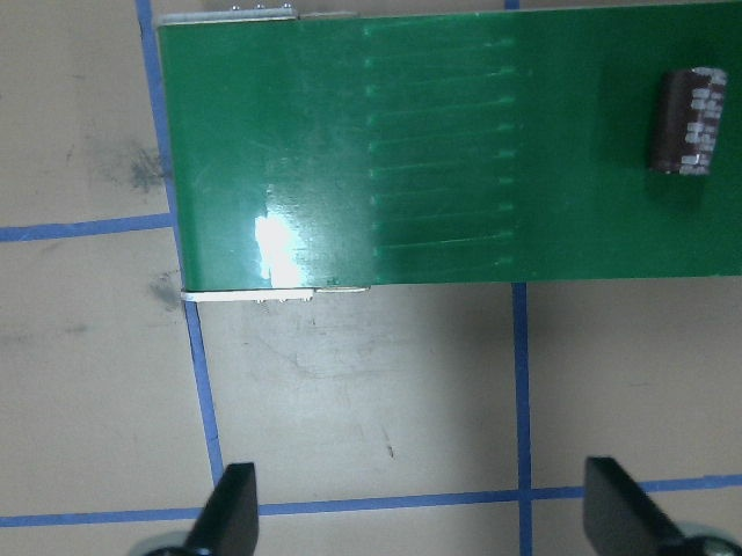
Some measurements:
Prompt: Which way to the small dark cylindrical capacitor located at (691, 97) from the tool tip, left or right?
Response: Right, no doubt.

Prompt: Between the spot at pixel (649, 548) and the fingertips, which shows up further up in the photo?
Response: The fingertips are further up in the photo.

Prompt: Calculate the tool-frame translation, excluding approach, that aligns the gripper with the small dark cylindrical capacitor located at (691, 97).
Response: The gripper should go 6.3 inches right and 5.6 inches up.

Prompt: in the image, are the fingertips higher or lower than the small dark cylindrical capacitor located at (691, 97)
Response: The fingertips are lower in the image.

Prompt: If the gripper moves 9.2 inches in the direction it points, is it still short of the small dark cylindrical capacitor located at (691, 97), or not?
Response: no

